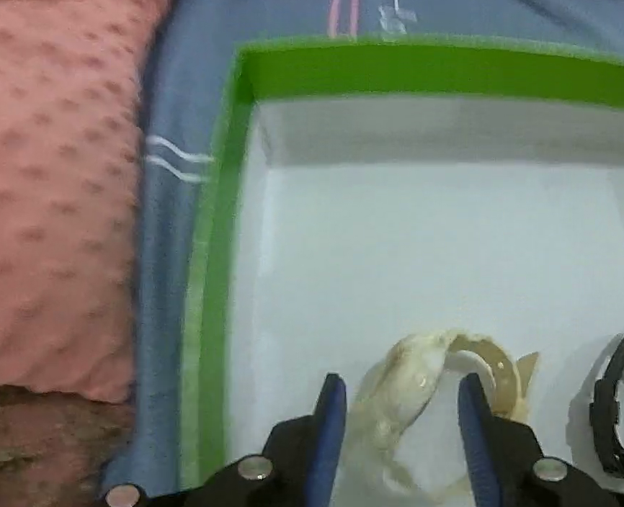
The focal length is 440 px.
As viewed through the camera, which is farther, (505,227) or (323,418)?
(505,227)

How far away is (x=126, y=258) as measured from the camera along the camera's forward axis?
18.5 centimetres

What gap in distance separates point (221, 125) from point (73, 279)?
8.0 cm

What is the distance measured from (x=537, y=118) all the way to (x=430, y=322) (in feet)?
0.375

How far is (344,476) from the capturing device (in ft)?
0.531

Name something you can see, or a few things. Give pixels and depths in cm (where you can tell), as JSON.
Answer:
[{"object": "nubby coral blanket", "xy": [3, 68]}, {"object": "green-rimmed box", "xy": [472, 68], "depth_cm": 17.0}, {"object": "cream watch", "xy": [436, 392]}]

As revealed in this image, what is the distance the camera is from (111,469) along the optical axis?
6.77 inches

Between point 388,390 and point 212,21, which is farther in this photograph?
point 212,21

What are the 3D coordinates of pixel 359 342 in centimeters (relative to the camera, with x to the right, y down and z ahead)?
(2.0, 3.8, 18.6)

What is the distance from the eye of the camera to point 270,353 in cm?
18.8

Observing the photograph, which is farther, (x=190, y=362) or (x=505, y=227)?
(x=505, y=227)

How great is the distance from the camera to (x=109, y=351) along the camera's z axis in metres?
0.167

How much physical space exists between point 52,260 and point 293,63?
12.3cm

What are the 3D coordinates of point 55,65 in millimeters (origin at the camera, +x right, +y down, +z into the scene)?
(-130, -91, 177)

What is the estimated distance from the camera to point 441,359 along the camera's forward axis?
151 mm

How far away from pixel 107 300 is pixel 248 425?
0.076 meters

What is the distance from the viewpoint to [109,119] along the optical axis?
0.194m

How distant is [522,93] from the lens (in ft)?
0.588
